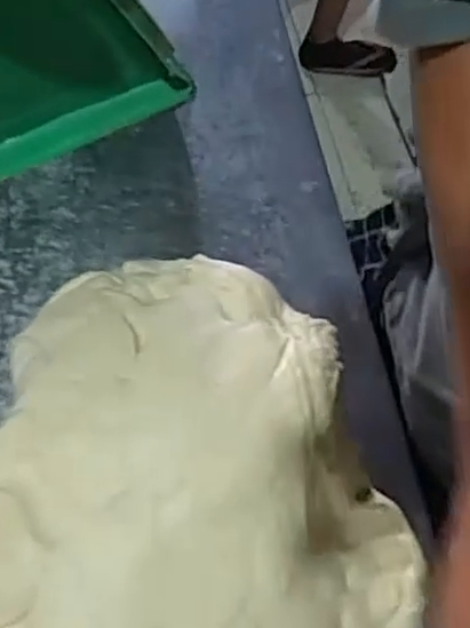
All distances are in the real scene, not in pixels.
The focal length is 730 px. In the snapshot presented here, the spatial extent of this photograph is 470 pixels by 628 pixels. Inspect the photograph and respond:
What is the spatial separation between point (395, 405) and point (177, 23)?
0.421 meters

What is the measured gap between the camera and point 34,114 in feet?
1.930

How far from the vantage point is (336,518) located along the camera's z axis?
1.533 ft

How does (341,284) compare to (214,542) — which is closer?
(214,542)

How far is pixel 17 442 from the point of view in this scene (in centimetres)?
41.3

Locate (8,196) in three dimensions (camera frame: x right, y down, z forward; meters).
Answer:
(-0.190, -0.097, 0.590)

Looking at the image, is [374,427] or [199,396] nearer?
[199,396]

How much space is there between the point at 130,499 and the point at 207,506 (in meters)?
0.040

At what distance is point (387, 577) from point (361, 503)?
0.130ft

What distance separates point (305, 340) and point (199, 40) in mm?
393

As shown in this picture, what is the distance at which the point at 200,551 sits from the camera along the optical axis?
405mm

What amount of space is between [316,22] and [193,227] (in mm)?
1413

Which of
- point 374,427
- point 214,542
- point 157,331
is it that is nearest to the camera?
point 214,542

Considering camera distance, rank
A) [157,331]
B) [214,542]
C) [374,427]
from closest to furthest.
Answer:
[214,542] → [157,331] → [374,427]

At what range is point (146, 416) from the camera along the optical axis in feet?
1.375

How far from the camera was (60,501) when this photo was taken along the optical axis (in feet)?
1.324

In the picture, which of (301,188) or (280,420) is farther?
(301,188)

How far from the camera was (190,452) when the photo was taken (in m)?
0.415

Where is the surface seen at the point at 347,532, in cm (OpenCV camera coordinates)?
(6.2, 12.3, 47.1)

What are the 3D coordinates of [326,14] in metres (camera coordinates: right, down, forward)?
(0.239, -0.762, 1.803)

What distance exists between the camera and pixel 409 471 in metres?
0.577

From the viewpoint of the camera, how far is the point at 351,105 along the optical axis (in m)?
1.803

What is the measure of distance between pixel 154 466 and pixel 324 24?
65.18 inches
